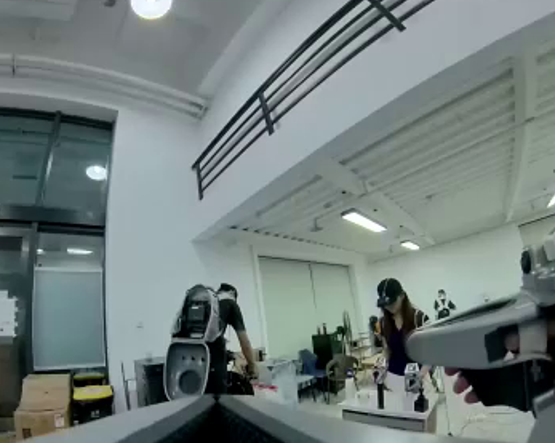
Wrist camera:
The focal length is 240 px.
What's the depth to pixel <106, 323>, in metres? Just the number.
2.1
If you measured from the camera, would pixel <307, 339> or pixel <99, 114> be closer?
pixel <99, 114>
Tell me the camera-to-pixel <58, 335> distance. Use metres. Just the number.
1.8
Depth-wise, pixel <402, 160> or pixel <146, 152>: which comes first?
pixel <402, 160>
